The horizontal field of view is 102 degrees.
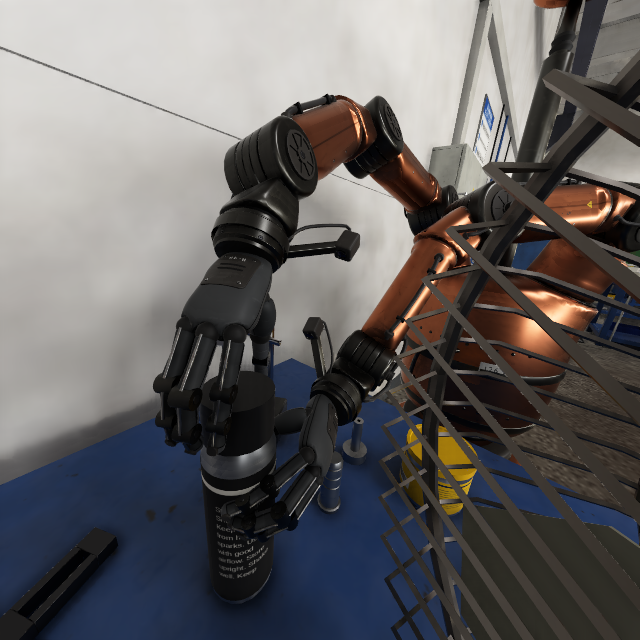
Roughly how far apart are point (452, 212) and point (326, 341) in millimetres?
720

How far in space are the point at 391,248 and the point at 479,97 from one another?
1.462 m

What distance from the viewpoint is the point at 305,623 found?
24.2 cm

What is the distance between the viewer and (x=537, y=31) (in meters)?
2.720

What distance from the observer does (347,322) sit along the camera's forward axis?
1142mm

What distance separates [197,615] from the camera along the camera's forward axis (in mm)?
242

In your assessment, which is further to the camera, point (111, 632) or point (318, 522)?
point (318, 522)

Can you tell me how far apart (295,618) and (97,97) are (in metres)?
0.701

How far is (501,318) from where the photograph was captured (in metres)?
0.522

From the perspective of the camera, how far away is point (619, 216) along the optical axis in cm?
43.9

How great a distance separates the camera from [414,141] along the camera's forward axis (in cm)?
120.3

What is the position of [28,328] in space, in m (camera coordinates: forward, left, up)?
(0.391, 0.440, -0.013)

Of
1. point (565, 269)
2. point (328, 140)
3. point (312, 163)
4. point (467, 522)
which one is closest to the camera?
point (467, 522)

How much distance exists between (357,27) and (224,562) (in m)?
1.201

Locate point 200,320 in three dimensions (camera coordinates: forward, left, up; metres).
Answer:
(0.166, 0.076, 0.000)

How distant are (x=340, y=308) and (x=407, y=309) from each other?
0.721 m

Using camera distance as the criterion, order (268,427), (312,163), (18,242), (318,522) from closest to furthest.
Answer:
(268,427) → (312,163) → (318,522) → (18,242)

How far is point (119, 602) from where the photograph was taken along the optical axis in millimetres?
246

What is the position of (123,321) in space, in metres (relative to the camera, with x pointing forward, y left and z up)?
(0.484, 0.367, -0.003)

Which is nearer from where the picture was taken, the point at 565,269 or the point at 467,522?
the point at 467,522

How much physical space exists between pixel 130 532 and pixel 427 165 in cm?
172.2

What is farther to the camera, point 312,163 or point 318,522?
point 318,522

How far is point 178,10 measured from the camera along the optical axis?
43.3 centimetres
